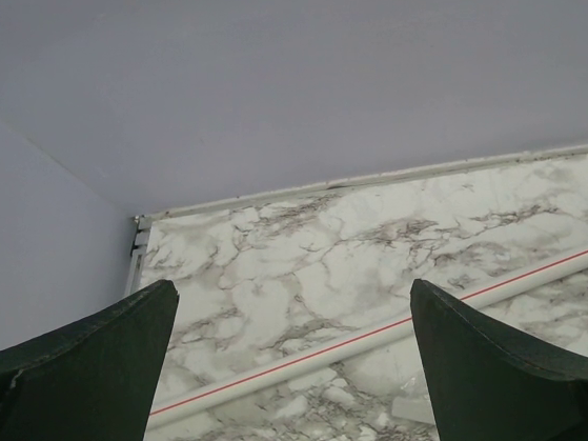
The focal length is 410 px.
Q: Is it the case that point (582, 4) lies farther from the camera than point (471, 218)?
A: no
Q: Where along the depth axis is point (462, 364), counting from the camera? Measure in centimeters. Number only.
A: 9.6
Q: Distance of point (287, 431) from the lens? Measure in centimeters. Number only.
A: 45.5
Q: between point (194, 298) and point (103, 425) which is further from camera
A: point (194, 298)
Q: What's the 3D distance point (287, 431) to point (224, 36)? Measure in centimeters. Number only.
A: 42.3
